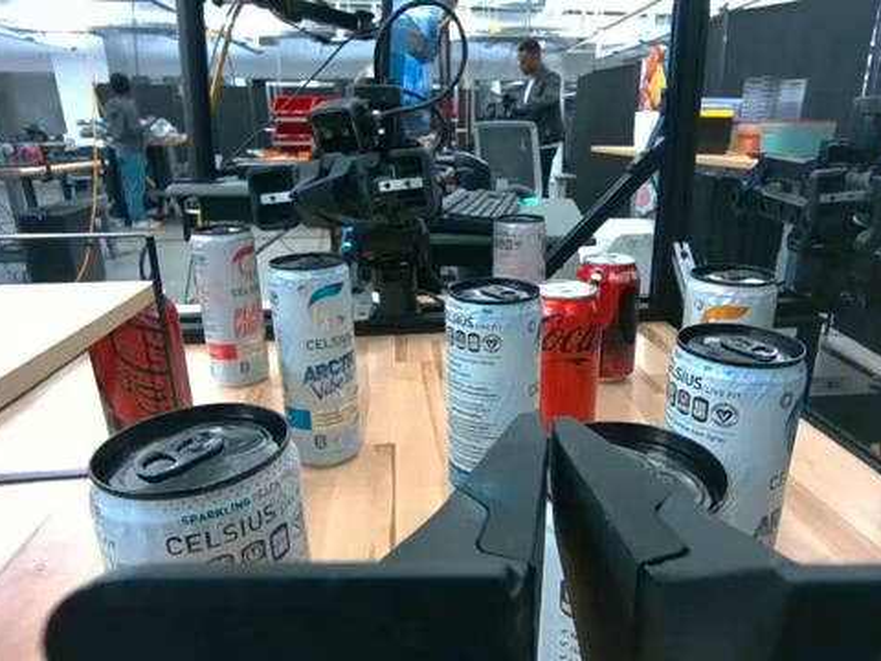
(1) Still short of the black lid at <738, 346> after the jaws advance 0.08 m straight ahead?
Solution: yes
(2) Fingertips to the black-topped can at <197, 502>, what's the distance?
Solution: 99 mm
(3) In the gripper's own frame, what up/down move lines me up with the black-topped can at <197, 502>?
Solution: 37 mm down
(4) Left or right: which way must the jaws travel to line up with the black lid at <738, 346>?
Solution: right
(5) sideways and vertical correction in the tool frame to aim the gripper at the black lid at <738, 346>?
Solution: 96 mm right, 37 mm down
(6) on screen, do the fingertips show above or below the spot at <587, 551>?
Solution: above
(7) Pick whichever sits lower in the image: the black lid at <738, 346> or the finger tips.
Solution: the finger tips
